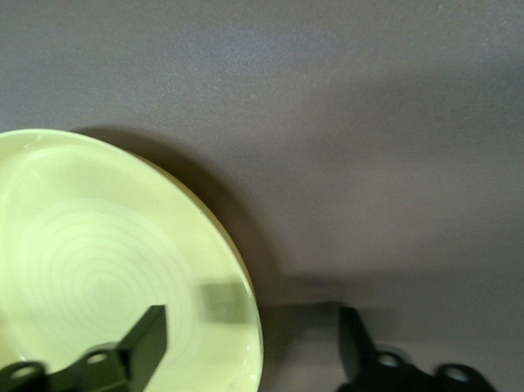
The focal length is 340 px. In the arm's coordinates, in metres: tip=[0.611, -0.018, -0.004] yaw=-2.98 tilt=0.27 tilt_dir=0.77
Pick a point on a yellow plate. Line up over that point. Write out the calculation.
Yellow plate: pixel (106, 239)
Where the gripper would land: (256, 319)
Error right in the picture ≈ -0.073 m
Error up in the picture ≈ 0.039 m
Picture right, in the arm's axes = (cos(yaw), sin(yaw)) = (cos(-2.98), sin(-2.98)) = (-0.987, -0.161)
Picture up, in the arm's axes = (-sin(yaw), cos(yaw)) = (0.161, -0.987)
Move = error right × picture right + error up × picture up = -0.073 × (-0.987, -0.161) + 0.039 × (0.161, -0.987) = (0.078, -0.027) m
New position = tip + move = (0.611, -0.018) + (0.078, -0.027) = (0.689, -0.045) m
Length of the move = √(0.078² + (-0.027)²) = 0.083 m
Already lined up (within 0.02 m)? 0.083 ≥ 0.02, so no
